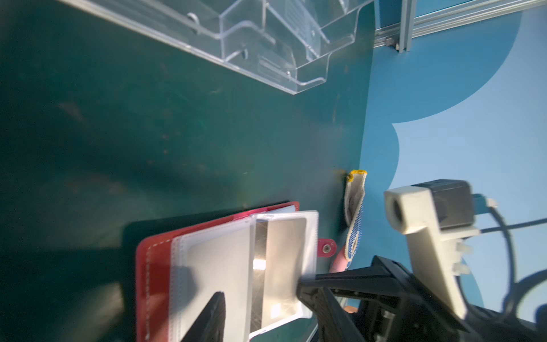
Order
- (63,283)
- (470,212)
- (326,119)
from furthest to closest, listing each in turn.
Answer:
1. (326,119)
2. (470,212)
3. (63,283)

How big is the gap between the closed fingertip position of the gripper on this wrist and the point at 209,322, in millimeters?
33

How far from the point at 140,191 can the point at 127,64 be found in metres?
0.05

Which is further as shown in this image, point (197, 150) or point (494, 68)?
point (494, 68)

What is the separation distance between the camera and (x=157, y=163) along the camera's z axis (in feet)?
0.28

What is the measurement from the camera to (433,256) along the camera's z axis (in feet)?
0.43

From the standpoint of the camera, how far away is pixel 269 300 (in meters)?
0.16

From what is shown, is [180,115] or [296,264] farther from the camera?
[296,264]

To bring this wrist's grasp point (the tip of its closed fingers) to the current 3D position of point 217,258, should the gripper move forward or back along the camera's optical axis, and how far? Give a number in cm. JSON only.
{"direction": "forward", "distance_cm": 1.8}

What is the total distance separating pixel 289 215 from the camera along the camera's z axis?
0.16 m

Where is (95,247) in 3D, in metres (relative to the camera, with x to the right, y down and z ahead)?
(-0.065, 0.023, 0.071)

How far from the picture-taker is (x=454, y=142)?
49.8cm

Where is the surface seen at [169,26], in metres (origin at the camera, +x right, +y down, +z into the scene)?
(-0.044, -0.062, 0.083)

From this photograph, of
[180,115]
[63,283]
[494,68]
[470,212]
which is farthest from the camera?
[494,68]

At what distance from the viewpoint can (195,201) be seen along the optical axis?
10.5 cm

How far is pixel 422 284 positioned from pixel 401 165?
18.91 inches

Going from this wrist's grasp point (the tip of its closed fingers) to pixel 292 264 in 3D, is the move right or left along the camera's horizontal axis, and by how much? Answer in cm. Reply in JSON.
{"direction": "right", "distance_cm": 1.9}

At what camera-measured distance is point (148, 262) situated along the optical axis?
8.3 centimetres

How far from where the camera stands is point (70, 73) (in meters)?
0.06

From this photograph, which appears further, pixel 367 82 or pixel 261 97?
pixel 367 82

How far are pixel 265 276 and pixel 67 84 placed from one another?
0.481ft

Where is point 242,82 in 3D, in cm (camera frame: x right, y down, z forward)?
(-1.8, -6.0, 12.4)

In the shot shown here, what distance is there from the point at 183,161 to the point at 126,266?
0.05 m

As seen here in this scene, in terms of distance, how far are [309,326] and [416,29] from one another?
74.3 cm

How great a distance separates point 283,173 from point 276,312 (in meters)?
0.11

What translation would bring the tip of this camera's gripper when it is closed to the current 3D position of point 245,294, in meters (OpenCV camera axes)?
(-0.018, 0.026, 0.042)

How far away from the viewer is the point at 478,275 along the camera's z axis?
47.3 cm
